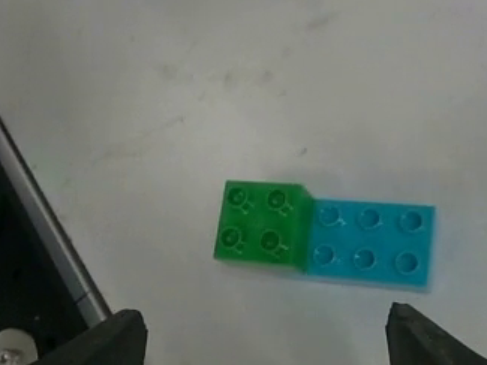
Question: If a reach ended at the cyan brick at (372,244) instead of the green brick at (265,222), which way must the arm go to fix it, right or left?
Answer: left

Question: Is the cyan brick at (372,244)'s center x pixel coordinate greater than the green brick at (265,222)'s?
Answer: yes

